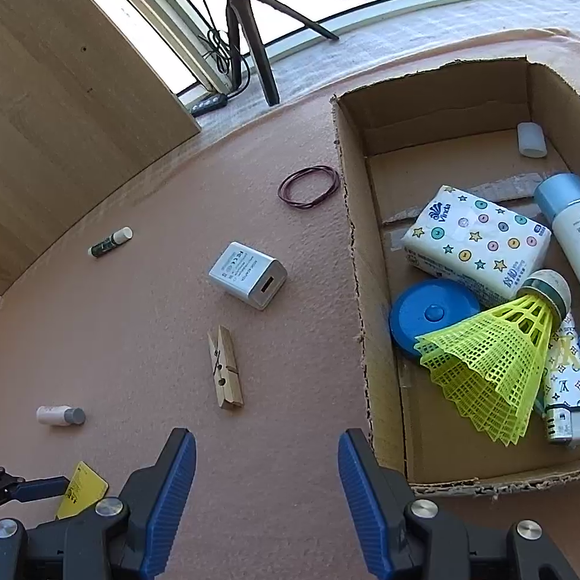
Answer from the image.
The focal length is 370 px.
At what distance from the camera does the white charger @ (252,275) appear? Roughly is fine. Answer in a sentence.
Answer: It's roughly 246mm from the lens.
How wide is the white charger @ (252,275) where the fingers would close on it? Roughly is fine. Tell me briefly.
Answer: About 36mm, judging by the image.
I need to know which is nearer the camera, the blue round lid @ (433,304) or the cardboard box @ (420,133). Answer in a sentence.
Answer: That's the blue round lid.
What distance is the yellow shuttlecock @ (486,361) from the camera at? Roughly is fine. Tell me briefly.
Answer: 114mm.
